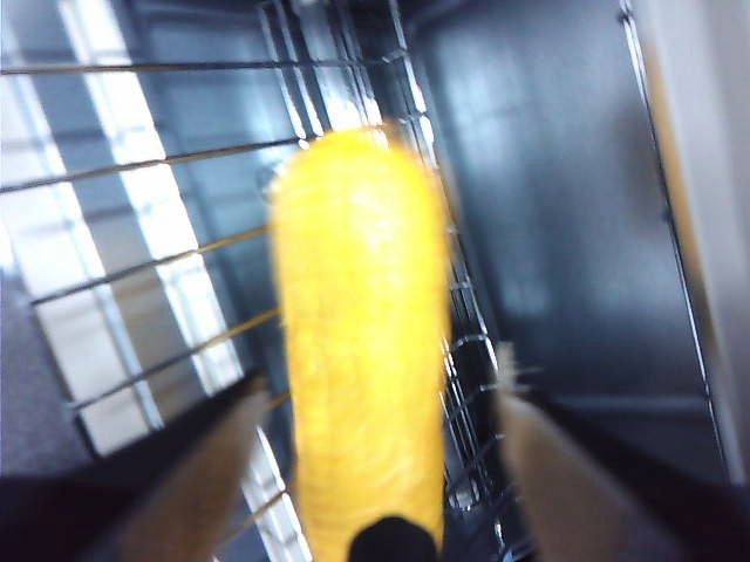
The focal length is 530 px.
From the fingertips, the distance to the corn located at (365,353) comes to 1.0 cm.
